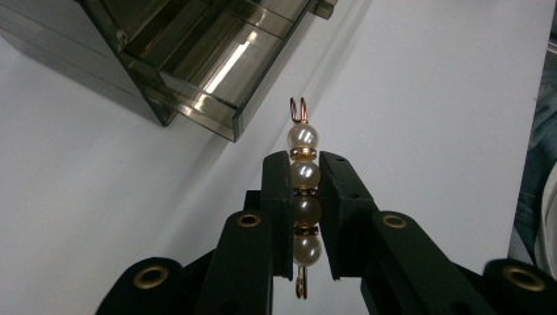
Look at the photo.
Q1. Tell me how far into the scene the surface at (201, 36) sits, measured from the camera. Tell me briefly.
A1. About 19.5 cm from the camera.

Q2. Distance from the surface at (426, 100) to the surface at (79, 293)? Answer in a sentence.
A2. I'd say 27.1 cm.

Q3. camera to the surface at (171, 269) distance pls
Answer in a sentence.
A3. The surface at (171, 269) sits about 5.8 cm away.

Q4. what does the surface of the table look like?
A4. it's a plain, smooth white surface with some soft shadows on it.

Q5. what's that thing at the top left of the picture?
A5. it's a see-through, smoky brownish plastic box or tray.

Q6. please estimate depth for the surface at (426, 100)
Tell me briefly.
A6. Somewhere near 22.6 cm.

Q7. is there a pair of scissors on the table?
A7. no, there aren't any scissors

